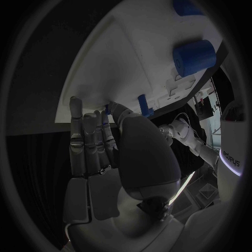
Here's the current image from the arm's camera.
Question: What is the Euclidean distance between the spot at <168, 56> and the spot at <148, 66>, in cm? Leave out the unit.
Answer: 3.5

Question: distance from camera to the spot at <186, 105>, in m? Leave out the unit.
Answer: 1.108

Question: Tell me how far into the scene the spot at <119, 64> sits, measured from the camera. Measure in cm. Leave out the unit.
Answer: 7.2

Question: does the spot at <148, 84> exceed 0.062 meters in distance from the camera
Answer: yes

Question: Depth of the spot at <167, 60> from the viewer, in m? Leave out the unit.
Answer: 0.082

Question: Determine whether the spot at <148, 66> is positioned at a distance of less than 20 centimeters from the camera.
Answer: yes

